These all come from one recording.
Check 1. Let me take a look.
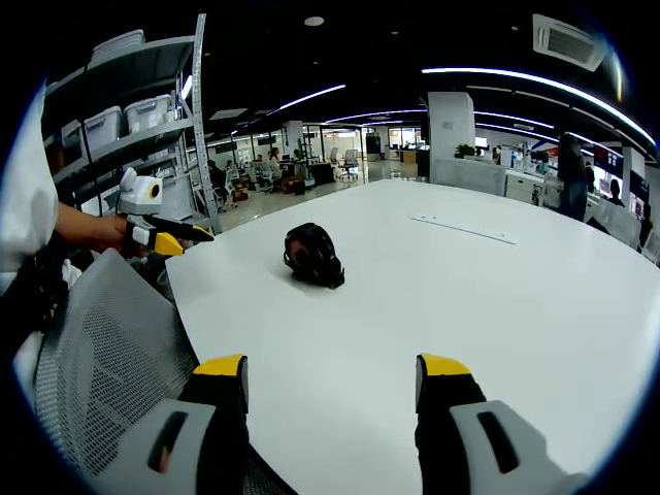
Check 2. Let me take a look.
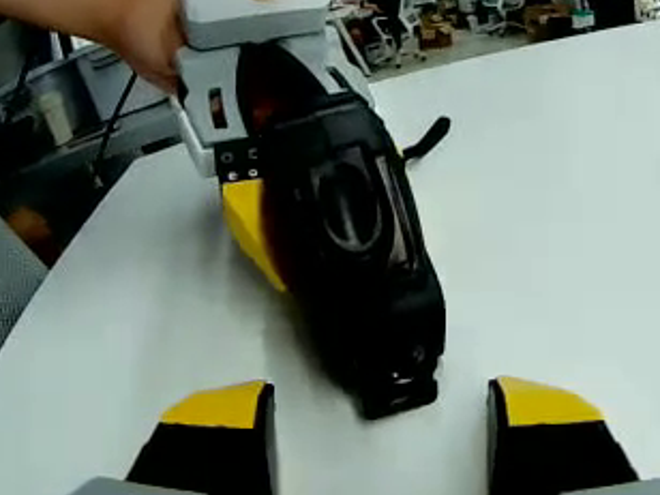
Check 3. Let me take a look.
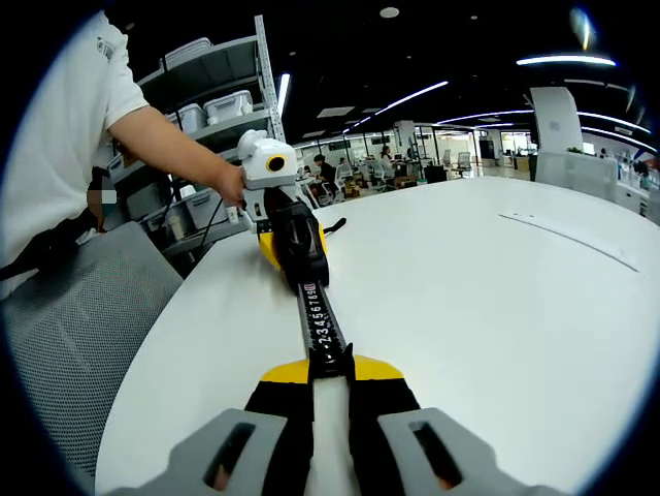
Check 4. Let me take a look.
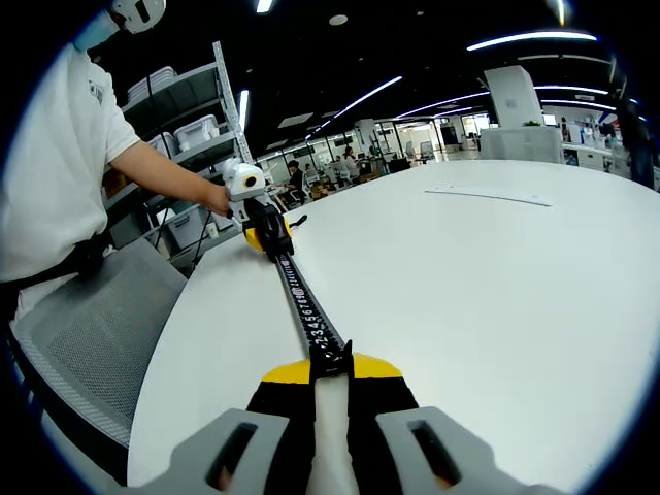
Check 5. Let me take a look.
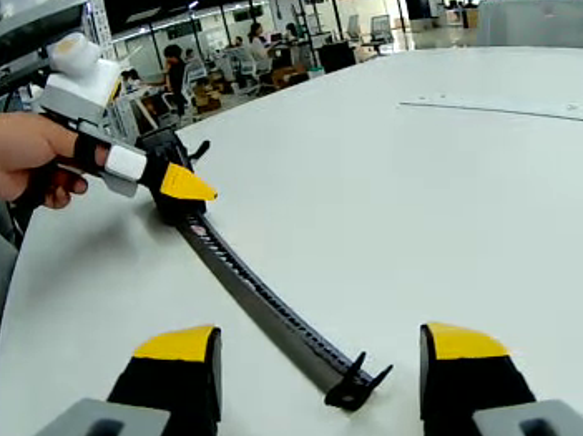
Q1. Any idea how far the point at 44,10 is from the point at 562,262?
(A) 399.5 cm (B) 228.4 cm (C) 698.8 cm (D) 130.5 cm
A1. (D) 130.5 cm

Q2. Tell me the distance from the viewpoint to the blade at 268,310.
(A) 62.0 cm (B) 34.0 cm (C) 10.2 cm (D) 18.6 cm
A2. (D) 18.6 cm

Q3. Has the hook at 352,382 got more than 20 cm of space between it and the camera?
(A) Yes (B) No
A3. (B) No

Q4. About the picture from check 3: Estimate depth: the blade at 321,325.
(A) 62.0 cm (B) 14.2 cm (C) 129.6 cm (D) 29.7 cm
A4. (B) 14.2 cm

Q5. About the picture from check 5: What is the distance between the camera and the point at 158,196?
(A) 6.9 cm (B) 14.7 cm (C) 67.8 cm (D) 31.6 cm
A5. (D) 31.6 cm

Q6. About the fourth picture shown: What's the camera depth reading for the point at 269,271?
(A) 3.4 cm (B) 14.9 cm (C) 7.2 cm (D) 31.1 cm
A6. (D) 31.1 cm

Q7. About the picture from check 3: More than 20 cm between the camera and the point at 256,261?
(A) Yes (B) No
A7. (A) Yes

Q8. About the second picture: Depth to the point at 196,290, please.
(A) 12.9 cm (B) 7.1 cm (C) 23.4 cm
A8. (C) 23.4 cm

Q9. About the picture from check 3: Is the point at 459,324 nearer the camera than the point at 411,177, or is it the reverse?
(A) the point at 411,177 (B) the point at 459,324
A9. (B) the point at 459,324

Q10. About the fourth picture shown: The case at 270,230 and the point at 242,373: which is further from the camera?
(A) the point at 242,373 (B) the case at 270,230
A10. (B) the case at 270,230

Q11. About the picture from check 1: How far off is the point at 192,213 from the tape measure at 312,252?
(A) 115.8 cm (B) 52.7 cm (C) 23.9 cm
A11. (A) 115.8 cm

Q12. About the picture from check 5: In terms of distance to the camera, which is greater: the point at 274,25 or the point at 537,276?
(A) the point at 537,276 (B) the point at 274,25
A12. (B) the point at 274,25

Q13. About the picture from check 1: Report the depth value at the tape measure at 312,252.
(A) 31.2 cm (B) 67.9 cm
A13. (A) 31.2 cm

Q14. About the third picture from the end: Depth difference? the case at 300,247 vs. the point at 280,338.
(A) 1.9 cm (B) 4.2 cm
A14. (B) 4.2 cm

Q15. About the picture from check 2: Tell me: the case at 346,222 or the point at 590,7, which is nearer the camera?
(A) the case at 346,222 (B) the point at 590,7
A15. (A) the case at 346,222

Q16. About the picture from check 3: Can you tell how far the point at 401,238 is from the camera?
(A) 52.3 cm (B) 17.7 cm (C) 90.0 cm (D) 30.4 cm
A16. (D) 30.4 cm

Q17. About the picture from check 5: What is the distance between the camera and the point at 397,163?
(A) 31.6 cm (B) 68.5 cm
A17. (A) 31.6 cm

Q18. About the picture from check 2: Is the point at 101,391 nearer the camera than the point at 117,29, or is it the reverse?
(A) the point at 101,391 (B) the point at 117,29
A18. (A) the point at 101,391

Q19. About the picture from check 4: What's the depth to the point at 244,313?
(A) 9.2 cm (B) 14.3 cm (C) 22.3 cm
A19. (C) 22.3 cm

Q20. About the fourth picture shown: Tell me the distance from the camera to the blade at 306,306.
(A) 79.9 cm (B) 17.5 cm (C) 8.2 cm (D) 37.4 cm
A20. (B) 17.5 cm

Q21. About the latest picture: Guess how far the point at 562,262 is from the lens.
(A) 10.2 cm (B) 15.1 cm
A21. (B) 15.1 cm

